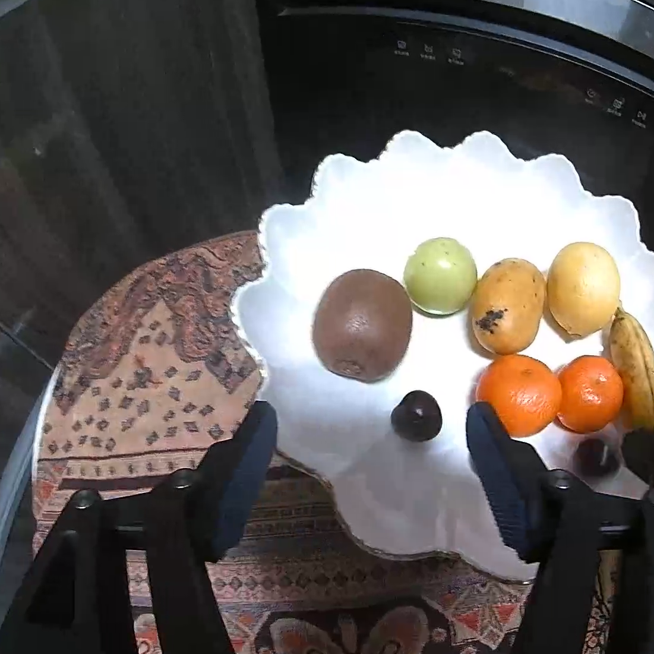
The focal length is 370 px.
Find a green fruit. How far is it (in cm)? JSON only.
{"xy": [439, 278], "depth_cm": 21.4}
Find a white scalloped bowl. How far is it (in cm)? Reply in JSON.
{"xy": [406, 498], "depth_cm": 15.5}
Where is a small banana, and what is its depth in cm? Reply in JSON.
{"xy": [631, 351], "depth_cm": 18.4}
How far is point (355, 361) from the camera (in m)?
0.187
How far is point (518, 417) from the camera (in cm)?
17.3
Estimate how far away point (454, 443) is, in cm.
19.7
